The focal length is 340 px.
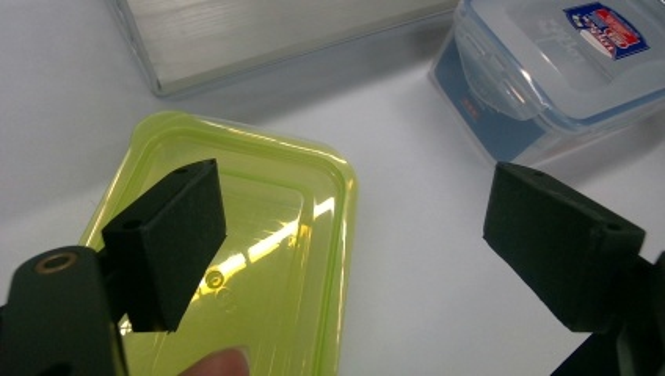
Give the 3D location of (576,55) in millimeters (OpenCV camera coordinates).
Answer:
(156, -85, 216)

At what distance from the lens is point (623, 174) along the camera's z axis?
27.7 centimetres

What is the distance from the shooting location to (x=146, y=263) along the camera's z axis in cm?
6.9

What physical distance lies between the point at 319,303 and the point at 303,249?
0.031 meters

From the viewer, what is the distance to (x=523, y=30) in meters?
0.218

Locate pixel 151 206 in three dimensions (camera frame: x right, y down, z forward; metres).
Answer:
(-0.041, 0.004, 0.076)

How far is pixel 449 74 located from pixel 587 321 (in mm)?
220

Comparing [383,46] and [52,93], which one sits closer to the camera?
[52,93]

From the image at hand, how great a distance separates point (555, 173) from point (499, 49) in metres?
0.119

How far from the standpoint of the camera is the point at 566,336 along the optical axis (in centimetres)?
20.7

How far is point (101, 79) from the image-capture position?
0.751 feet

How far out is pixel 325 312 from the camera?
0.607 ft

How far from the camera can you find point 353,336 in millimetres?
185

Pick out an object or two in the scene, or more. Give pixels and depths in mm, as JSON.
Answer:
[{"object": "translucent yellow-green plastic tray", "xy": [259, 235], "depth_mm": 193}]

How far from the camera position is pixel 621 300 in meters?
0.071

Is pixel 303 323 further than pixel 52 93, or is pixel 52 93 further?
pixel 52 93

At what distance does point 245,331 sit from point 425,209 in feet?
0.441

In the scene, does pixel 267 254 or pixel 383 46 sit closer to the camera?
pixel 267 254
